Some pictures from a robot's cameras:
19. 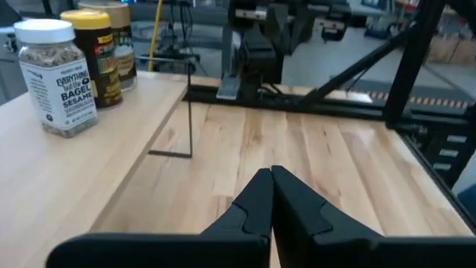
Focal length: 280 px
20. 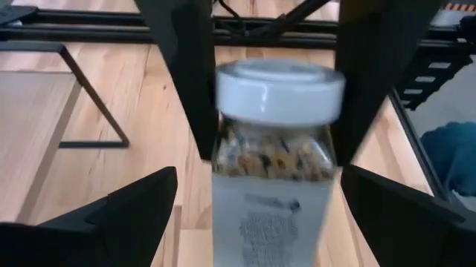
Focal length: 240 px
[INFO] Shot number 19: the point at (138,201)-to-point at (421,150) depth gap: 317 mm
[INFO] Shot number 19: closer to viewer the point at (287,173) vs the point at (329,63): the point at (287,173)
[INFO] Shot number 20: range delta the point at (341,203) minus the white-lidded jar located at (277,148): 262 mm
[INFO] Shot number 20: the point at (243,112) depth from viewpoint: 71 mm
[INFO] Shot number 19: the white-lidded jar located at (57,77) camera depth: 265 mm
